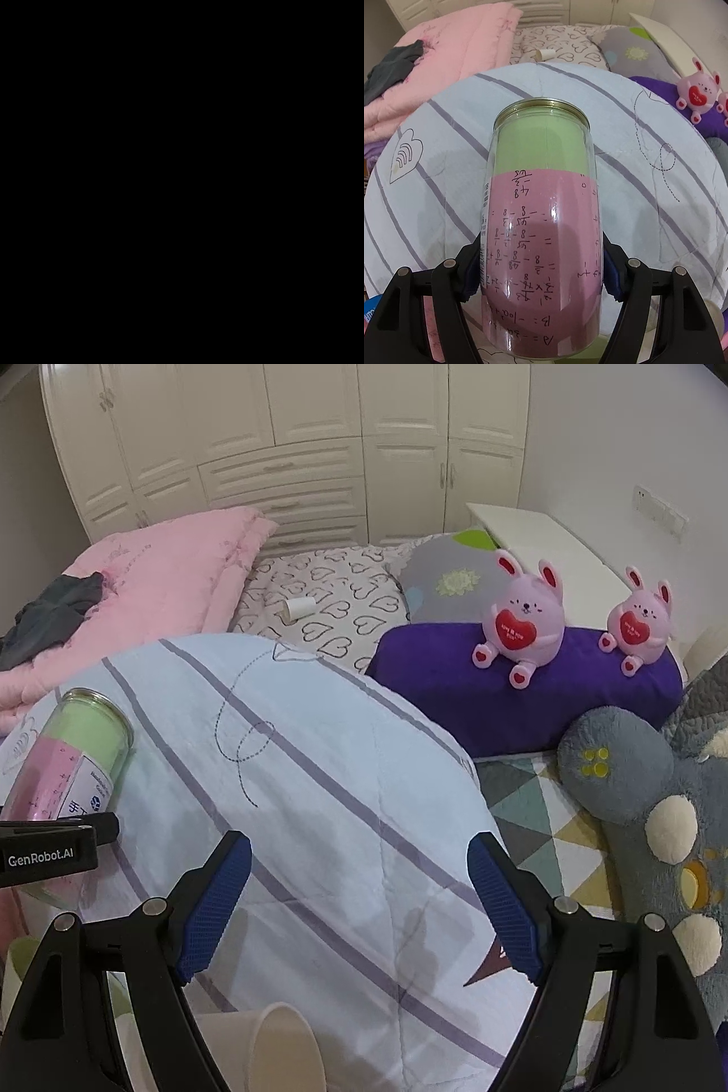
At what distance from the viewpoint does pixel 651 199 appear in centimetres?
13.3

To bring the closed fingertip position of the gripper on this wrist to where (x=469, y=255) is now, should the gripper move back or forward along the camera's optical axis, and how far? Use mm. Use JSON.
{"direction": "back", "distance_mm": 51}

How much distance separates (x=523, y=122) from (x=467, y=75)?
0.55m

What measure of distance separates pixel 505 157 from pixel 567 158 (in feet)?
0.10

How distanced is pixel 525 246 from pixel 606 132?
126 mm

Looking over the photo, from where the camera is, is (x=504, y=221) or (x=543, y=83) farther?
(x=543, y=83)

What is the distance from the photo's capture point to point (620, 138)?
0.15m

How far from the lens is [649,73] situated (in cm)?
53.1

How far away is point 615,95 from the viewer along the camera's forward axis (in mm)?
158

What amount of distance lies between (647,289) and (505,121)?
11.5 centimetres

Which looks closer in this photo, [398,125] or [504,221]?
[504,221]

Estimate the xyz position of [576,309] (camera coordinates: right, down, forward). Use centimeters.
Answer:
(1.4, 5.5, 5.9)

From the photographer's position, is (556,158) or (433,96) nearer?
(556,158)

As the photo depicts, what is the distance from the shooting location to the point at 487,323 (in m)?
0.06

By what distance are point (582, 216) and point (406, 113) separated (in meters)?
0.71

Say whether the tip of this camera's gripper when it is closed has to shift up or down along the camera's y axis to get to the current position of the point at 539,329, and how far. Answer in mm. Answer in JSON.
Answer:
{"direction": "down", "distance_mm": 26}

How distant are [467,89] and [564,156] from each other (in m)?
0.17

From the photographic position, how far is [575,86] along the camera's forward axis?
0.16 metres

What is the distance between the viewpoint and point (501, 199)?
0.08m

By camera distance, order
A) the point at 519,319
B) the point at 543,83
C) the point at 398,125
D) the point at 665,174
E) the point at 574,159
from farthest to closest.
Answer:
1. the point at 398,125
2. the point at 543,83
3. the point at 665,174
4. the point at 574,159
5. the point at 519,319

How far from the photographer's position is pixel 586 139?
0.319 ft

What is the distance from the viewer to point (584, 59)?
2.369 ft

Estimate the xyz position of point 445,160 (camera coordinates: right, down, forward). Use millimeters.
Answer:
(-98, -21, 147)

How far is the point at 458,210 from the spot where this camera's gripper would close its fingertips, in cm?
7.3

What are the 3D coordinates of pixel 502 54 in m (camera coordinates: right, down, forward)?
(-0.171, -0.517, 0.545)

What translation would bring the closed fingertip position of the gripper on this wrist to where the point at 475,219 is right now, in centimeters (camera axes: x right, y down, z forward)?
(-5.4, -0.5, 0.4)

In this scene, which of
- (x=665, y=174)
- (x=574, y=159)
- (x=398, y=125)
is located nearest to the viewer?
(x=574, y=159)
